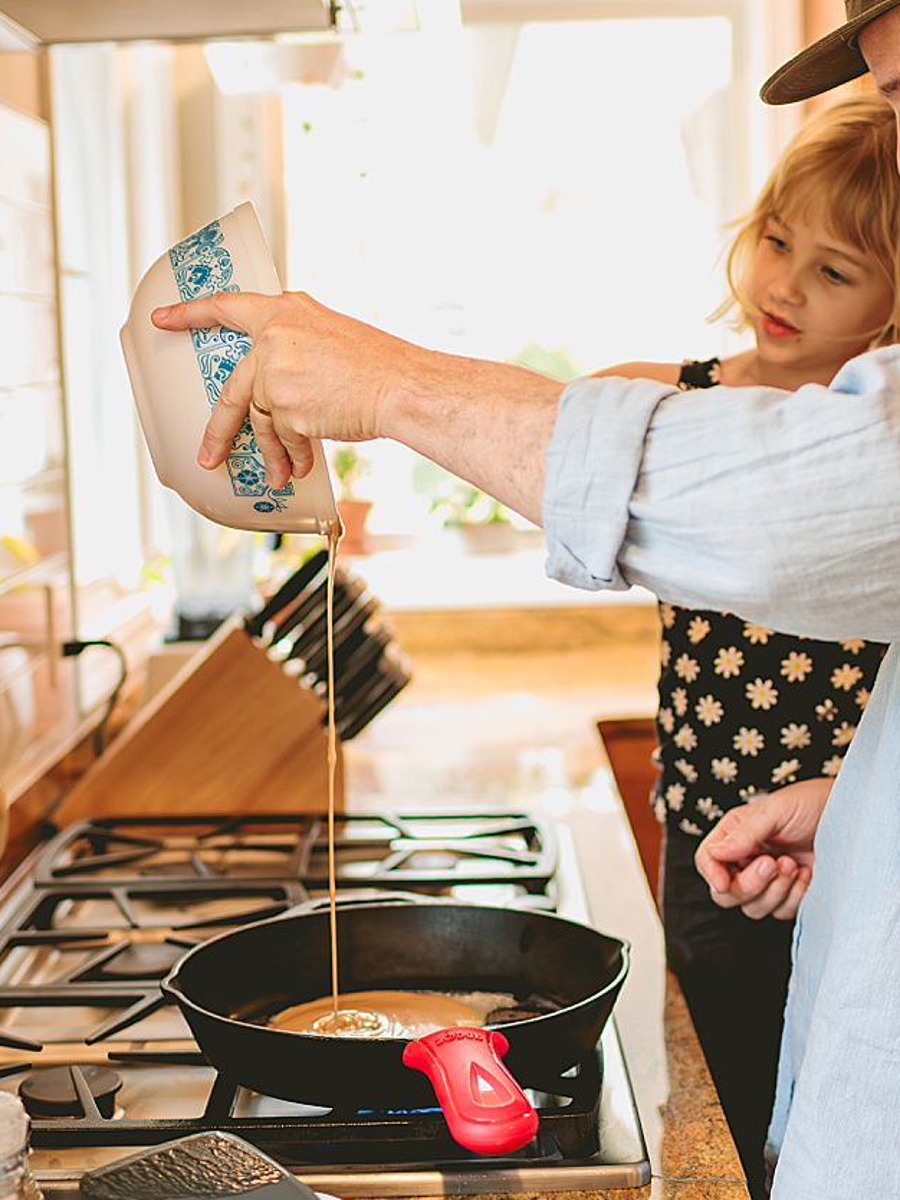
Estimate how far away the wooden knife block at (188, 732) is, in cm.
168.1
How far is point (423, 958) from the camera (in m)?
1.088
